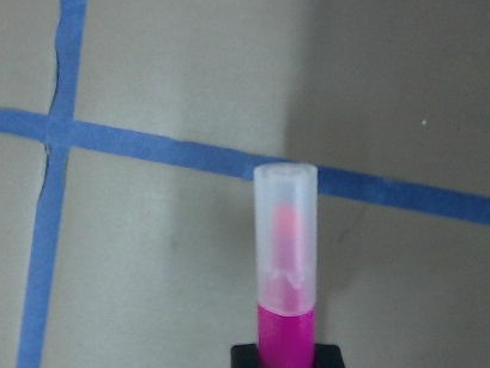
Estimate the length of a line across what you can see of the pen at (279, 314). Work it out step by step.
Actual size ≈ 1.5 cm
Opposite edges: (258, 314), (314, 314)
Apparent size = 314 − 258 = 56 px
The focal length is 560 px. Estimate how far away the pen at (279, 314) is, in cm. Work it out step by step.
Depth = focal length × actual size / apparent size = 560 × 1.5 / 56 = 15.0 cm
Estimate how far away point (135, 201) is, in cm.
20.7
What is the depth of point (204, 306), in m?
0.213
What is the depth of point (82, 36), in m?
0.197
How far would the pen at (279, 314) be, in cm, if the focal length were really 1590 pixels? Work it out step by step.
Depth = focal length × actual size / apparent size = 1590 × 1.5 / 56 = 42.6 cm
